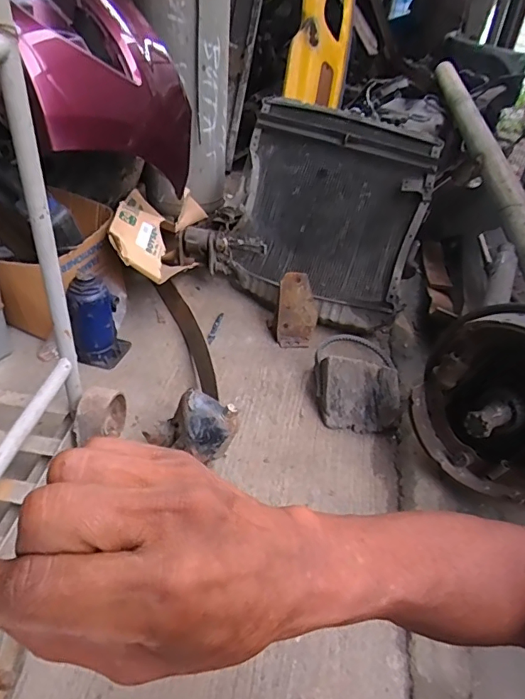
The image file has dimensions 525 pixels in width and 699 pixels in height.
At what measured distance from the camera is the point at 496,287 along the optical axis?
3.672ft

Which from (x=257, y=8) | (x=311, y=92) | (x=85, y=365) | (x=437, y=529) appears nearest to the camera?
(x=437, y=529)

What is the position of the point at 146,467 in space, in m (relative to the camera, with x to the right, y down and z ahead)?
(-0.045, 0.046, 0.187)

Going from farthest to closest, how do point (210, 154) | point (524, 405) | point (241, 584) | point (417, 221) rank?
point (210, 154)
point (417, 221)
point (524, 405)
point (241, 584)

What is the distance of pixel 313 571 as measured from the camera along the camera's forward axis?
0.723 feet

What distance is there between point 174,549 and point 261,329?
4.029 ft

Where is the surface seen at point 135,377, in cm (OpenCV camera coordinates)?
(-30.9, 6.8, 117.0)

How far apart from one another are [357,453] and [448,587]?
788 mm

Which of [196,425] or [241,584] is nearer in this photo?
[241,584]

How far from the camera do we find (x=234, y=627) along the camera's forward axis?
0.175 m

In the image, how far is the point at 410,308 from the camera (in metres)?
1.520

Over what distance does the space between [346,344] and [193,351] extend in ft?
1.339

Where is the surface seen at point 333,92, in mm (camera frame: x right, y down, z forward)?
(299, -1090, 2040)

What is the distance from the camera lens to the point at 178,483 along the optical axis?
184 millimetres

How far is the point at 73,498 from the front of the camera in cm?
16.1

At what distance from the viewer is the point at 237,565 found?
179 mm

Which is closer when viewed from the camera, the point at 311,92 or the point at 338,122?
the point at 338,122

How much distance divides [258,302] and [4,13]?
3.286 ft

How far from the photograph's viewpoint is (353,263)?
55.33 inches

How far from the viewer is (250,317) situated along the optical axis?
141.5cm

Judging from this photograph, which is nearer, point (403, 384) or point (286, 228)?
point (403, 384)

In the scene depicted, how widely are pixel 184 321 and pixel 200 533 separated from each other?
3.863 feet

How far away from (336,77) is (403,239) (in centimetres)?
102.8
